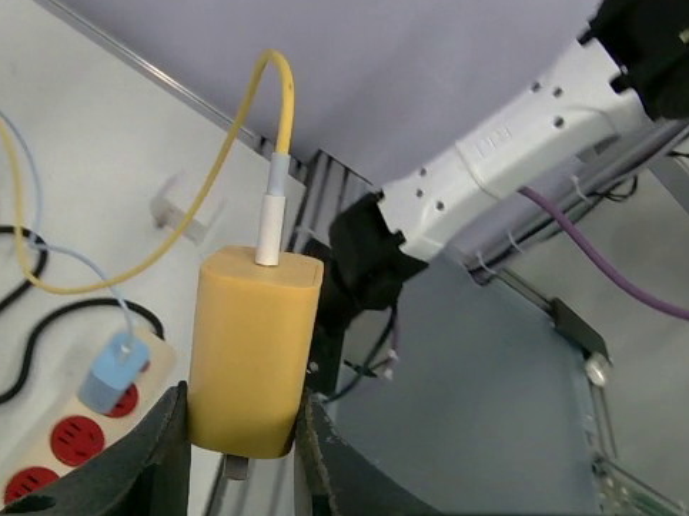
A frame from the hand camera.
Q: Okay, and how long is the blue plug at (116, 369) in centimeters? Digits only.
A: 5.9
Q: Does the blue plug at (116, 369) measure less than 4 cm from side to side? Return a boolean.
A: True
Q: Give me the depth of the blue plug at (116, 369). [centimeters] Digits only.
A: 36.7
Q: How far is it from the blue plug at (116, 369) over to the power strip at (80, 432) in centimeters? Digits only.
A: 5.2
